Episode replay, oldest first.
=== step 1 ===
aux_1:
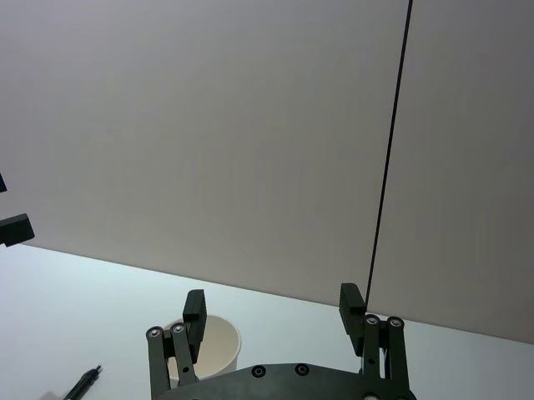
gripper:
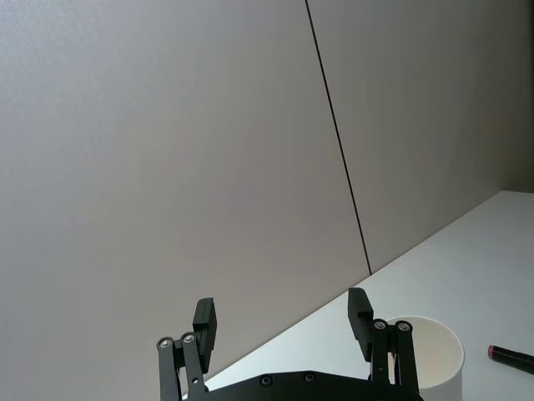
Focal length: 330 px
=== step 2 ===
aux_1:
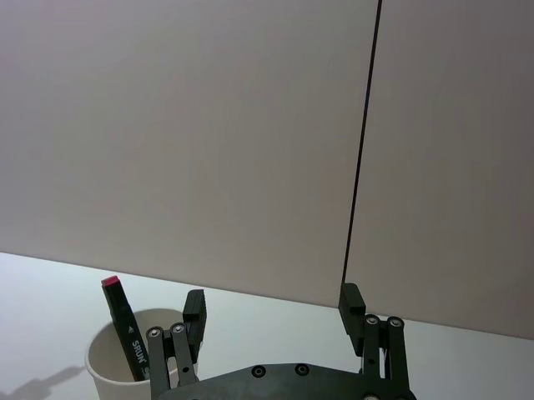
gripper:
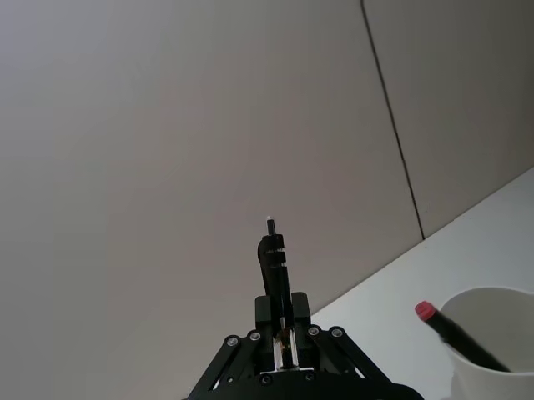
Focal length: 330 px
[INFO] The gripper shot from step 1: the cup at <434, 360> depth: 32.0 cm
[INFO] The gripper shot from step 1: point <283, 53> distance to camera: 48.3 cm
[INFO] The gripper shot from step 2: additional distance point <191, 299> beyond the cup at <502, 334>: 12.9 cm
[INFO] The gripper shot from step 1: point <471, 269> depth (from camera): 55.3 cm
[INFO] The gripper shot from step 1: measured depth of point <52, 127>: 35.5 cm
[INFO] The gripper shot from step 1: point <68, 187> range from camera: 36.7 cm
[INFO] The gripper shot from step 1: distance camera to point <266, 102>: 47.6 cm
